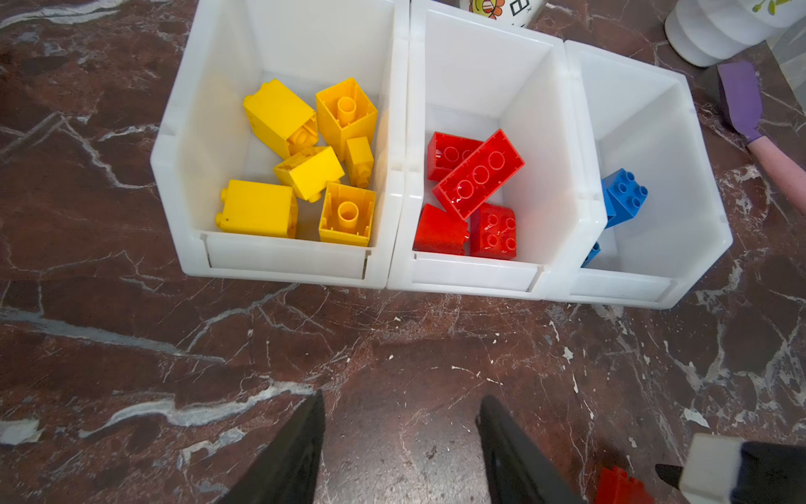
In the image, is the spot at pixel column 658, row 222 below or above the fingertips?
above
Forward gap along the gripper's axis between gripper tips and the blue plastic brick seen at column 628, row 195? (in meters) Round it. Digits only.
0.17
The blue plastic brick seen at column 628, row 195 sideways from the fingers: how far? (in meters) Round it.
right 0.20
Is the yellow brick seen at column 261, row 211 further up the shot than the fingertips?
yes
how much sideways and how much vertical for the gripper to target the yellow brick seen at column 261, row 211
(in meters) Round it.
left 0.09, up 0.03
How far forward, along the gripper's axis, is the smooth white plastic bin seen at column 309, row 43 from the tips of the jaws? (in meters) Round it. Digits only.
0.20
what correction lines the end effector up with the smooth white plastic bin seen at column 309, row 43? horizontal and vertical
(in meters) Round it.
left 0.07, up 0.12
